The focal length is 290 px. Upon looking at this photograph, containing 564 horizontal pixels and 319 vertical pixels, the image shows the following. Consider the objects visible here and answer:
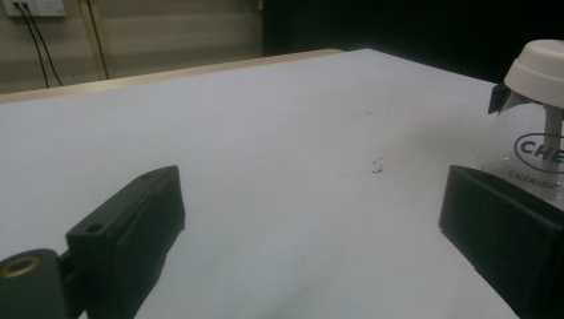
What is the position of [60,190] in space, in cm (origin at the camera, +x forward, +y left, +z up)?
(21.3, 16.5, -2.3)

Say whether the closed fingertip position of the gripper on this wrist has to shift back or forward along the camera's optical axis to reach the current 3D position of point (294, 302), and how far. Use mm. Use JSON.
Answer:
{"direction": "forward", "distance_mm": 42}

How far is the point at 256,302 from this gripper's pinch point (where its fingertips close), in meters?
0.083

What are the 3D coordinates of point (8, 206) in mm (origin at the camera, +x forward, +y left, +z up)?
(197, 188, -32)

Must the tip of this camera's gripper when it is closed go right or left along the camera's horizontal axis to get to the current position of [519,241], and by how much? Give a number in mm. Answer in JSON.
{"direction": "right", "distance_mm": 46}

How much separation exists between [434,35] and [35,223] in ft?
2.803

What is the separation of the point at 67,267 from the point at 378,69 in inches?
22.41

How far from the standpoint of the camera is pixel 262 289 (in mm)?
160

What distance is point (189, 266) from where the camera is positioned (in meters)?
0.168

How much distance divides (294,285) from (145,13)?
5.185 ft

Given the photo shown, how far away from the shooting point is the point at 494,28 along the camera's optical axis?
0.637 meters

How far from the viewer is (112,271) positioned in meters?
0.059

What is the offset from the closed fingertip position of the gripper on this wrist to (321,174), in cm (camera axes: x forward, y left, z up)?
(14.0, -2.5, -0.6)

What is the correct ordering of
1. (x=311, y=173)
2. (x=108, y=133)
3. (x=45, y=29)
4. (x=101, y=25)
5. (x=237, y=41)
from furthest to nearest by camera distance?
(x=237, y=41)
(x=101, y=25)
(x=45, y=29)
(x=108, y=133)
(x=311, y=173)

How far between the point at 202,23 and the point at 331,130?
154.4 cm

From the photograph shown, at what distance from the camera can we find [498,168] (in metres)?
0.233

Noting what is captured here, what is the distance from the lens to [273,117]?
338mm

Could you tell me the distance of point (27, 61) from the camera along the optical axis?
3.718ft

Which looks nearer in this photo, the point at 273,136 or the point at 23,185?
the point at 23,185

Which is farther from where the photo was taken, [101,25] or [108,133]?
[101,25]

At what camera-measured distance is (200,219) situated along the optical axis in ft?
0.653

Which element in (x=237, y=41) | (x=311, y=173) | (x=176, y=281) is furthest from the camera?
(x=237, y=41)

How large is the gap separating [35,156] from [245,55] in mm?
1793

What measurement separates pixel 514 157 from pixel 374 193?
0.358 ft

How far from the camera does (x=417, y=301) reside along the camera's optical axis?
162 millimetres

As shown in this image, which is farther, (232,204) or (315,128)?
(315,128)

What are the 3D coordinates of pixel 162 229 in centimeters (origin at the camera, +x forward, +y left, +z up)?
(7.9, 3.3, -1.9)
